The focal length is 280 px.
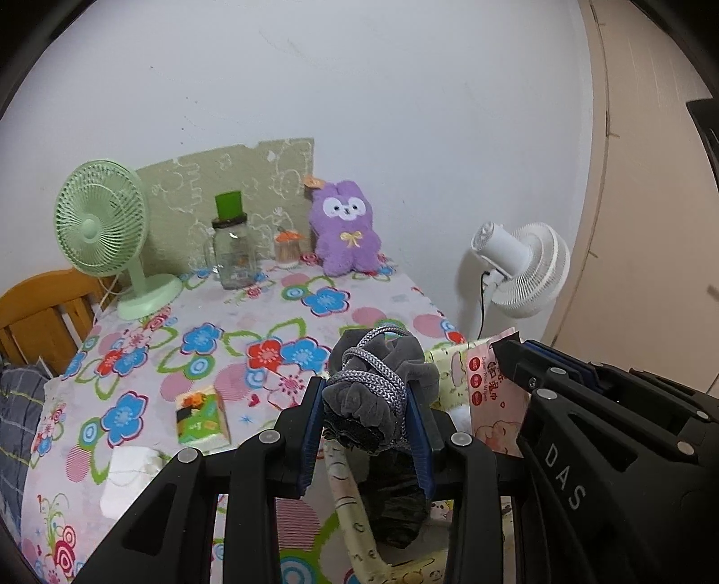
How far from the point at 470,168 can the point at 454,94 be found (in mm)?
223

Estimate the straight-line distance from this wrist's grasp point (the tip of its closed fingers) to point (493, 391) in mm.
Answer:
76

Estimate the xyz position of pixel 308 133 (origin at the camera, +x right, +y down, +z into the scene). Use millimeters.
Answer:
(-121, -402, 511)

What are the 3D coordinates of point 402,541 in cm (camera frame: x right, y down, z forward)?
(2.8, 16.0, 14.5)

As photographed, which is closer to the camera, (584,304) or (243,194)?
(243,194)

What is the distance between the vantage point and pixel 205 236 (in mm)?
560

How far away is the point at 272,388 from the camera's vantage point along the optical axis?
1.019 ft

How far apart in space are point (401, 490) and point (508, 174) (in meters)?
0.878

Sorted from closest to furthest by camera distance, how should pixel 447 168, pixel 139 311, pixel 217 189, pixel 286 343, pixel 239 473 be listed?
pixel 239 473
pixel 286 343
pixel 139 311
pixel 217 189
pixel 447 168

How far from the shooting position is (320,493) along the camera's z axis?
20.7cm

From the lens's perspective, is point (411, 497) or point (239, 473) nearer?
point (239, 473)

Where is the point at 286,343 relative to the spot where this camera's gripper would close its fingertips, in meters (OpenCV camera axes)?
(-0.107, 0.007, 0.249)

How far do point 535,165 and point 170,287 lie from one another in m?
1.104

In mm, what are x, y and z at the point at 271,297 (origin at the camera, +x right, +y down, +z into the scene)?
(-166, -31, 486)

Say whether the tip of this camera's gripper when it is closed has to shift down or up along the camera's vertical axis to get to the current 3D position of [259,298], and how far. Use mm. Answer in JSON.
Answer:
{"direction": "up", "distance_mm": 63}

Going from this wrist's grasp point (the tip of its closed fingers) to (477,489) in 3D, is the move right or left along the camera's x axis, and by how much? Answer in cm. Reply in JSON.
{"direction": "right", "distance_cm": 2.8}

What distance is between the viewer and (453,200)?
0.701 m

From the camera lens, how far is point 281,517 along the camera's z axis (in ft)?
0.602

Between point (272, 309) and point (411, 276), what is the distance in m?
0.466

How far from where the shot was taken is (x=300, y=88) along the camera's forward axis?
17.45 inches

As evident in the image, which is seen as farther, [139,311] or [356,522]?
[139,311]

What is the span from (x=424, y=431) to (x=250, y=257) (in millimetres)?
505

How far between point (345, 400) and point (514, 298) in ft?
2.265

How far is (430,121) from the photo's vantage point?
0.561 metres

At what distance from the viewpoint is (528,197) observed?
2.489 ft

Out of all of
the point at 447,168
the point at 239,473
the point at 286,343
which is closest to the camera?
the point at 239,473

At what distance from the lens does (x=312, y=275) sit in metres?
0.558
